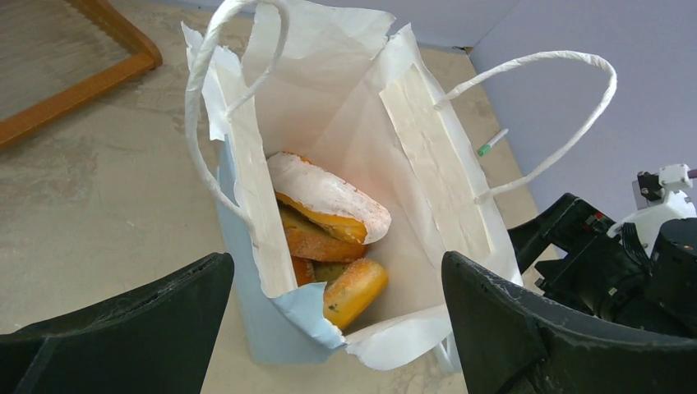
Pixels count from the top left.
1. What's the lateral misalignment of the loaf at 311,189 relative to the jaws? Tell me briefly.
Roughly 2.7 cm left.
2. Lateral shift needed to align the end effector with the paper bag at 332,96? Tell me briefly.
Roughly 1.2 cm left.
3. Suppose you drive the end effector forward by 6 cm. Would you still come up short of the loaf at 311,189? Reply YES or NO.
YES
